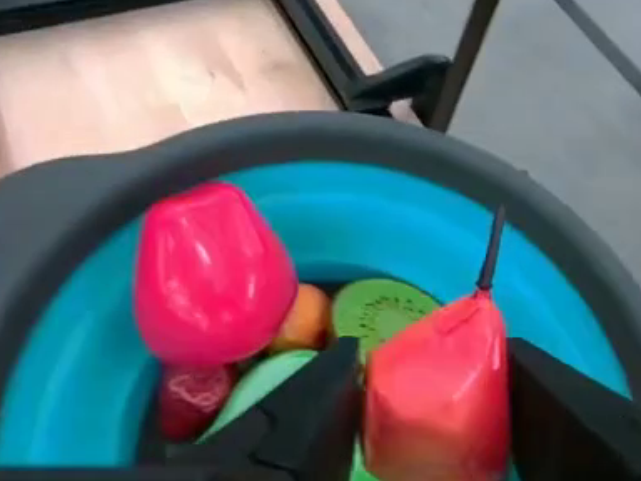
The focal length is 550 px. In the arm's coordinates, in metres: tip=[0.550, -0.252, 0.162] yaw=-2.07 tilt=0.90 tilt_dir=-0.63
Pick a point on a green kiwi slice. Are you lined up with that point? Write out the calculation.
Green kiwi slice: at (396, 311)
Where the gripper would land if lowered straight down: (432, 359)
Offset right in the image ≈ 0.009 m, after correcting for the viewing angle (in raw pixels, the point is left of the landing spot)
Offset up in the image ≈ 0.050 m
Image right, in the arm's axes = (cos(yaw), sin(yaw)) = (cos(-2.07), sin(-2.07)) = (-0.479, -0.878)
Image up, in the arm's axes = (-sin(yaw), cos(yaw)) = (0.878, -0.479)
Move = offset right × image right + offset up × image up = 0.009 × (-0.479, -0.878) + 0.050 × (0.878, -0.479) = (0.040, -0.032) m
Goal = tip + move = (0.550, -0.252) + (0.040, -0.032) = (0.590, -0.284) m
Distance to move = √(0.040² + (-0.032)²) = 0.051 m
Lined up (within 0.02 m)? 0.051 ≥ 0.02, so no
